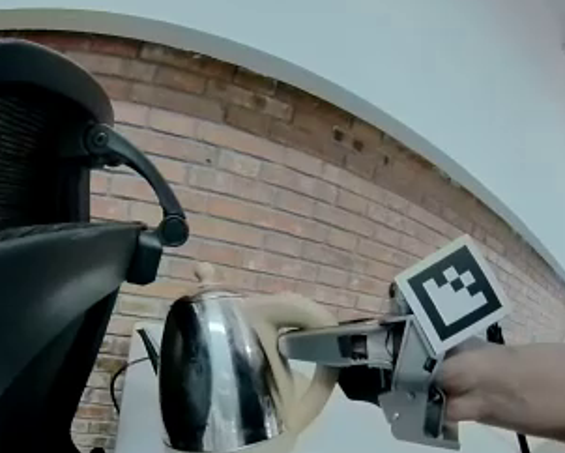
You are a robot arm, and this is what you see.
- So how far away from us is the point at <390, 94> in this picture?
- 31.1 inches
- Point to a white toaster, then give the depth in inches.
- not found
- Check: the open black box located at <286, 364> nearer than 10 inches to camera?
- no open black box visible
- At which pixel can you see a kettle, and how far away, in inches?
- <212, 377>, 7.2 inches
